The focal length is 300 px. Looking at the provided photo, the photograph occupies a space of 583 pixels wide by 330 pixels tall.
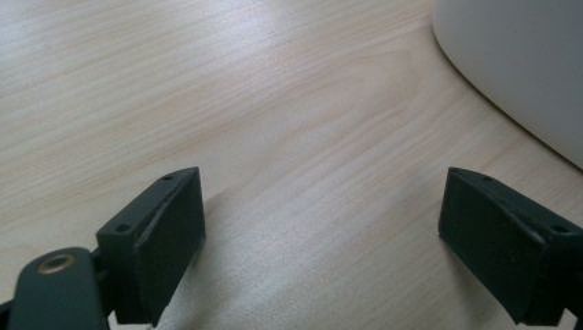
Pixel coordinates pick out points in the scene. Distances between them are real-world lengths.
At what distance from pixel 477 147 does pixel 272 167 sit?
0.083 m

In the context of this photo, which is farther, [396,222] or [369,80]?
[369,80]

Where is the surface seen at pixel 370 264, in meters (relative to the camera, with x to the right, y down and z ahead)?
(0.026, 0.033, 0.099)

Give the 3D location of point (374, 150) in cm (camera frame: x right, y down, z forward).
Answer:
(3.3, -0.6, 12.0)

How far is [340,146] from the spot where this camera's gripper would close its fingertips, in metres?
0.019

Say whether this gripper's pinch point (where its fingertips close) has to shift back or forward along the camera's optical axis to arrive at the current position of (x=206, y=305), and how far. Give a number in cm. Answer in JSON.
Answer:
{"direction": "back", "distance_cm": 2.1}

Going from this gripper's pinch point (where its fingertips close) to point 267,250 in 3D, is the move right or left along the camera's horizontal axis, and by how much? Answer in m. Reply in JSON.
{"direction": "left", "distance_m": 0.018}

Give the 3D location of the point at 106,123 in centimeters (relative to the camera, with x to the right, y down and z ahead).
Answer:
(-7.9, -1.8, 12.6)

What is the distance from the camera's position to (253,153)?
119 millimetres

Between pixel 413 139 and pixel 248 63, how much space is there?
0.083m

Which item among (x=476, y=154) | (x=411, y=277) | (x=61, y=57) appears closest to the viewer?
(x=411, y=277)

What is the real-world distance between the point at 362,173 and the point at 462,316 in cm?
5.6

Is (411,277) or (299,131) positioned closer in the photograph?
(411,277)

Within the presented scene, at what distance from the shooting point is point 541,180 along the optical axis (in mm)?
114

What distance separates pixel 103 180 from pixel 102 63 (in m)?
0.065

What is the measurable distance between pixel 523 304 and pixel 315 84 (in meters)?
0.107

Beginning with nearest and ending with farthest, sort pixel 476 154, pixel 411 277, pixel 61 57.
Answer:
pixel 411 277 → pixel 476 154 → pixel 61 57

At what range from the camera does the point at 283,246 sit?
0.102 m

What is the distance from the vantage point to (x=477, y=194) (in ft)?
0.244

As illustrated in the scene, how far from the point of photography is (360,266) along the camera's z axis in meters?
0.099

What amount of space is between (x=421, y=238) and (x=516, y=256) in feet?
0.130

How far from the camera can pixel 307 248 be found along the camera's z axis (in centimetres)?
10.1

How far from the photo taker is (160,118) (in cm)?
12.7

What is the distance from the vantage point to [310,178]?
114 millimetres

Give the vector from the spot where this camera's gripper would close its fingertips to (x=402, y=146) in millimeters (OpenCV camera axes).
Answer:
(35, -15, 7)

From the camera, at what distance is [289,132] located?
0.124 meters
